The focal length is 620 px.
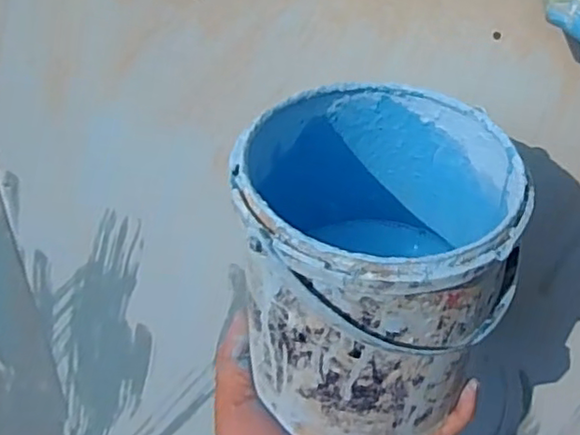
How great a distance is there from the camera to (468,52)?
44.0 cm

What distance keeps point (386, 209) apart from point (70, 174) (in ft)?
1.071

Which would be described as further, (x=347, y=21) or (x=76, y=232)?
(x=76, y=232)

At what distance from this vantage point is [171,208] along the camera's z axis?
2.062 ft

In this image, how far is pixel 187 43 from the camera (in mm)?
514

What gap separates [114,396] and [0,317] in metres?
0.151

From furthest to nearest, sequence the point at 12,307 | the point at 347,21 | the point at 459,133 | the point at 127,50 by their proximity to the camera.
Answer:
1. the point at 12,307
2. the point at 127,50
3. the point at 347,21
4. the point at 459,133

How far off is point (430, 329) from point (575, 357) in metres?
0.350

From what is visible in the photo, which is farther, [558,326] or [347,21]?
[558,326]

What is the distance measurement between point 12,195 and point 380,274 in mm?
502

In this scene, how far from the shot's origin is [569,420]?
24.25 inches

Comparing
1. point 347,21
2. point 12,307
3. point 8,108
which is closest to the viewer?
point 347,21

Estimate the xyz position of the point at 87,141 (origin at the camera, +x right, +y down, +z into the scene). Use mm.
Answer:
(-168, -69, 602)

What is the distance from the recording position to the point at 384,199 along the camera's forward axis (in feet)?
1.429

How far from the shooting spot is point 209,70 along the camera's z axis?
20.66 inches

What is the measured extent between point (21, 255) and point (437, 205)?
0.467m

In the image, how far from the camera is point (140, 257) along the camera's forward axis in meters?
0.669

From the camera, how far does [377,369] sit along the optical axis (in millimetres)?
320

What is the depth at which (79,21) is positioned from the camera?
53.4 cm

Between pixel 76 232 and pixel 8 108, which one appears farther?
pixel 76 232

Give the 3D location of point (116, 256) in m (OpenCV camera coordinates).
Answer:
(-0.161, 0.036, 0.677)

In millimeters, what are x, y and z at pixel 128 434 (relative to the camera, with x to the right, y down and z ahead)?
(-187, 268, 871)

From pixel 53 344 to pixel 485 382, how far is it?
0.480m
